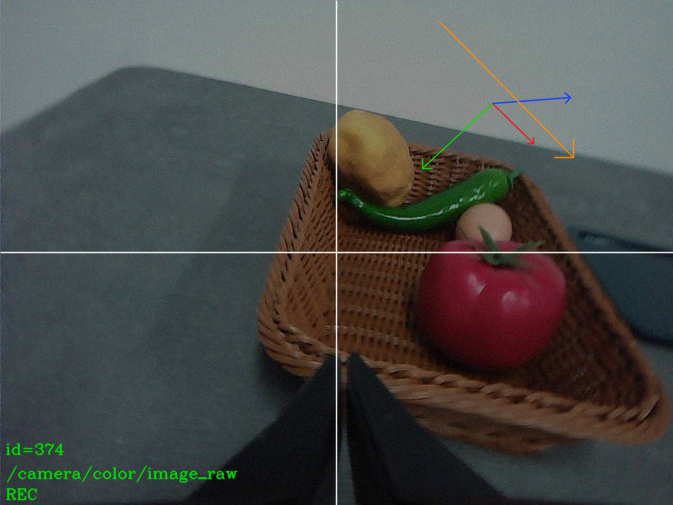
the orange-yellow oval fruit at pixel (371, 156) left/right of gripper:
right
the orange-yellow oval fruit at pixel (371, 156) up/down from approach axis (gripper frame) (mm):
up by 14
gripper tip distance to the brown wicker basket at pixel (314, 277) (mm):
174
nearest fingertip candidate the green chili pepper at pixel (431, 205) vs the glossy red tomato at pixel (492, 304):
glossy red tomato
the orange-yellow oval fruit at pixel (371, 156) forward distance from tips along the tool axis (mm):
255
